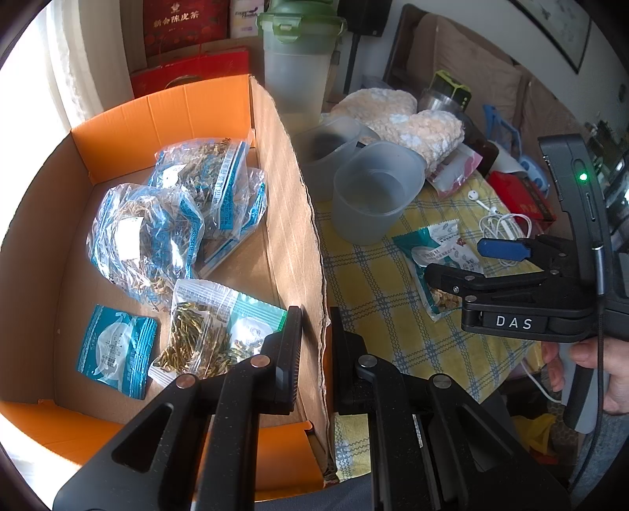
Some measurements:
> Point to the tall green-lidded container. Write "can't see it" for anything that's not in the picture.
(297, 59)
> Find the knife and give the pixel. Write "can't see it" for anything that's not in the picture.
can't see it
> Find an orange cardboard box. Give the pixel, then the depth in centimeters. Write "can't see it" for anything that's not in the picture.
(299, 220), 11 centimeters
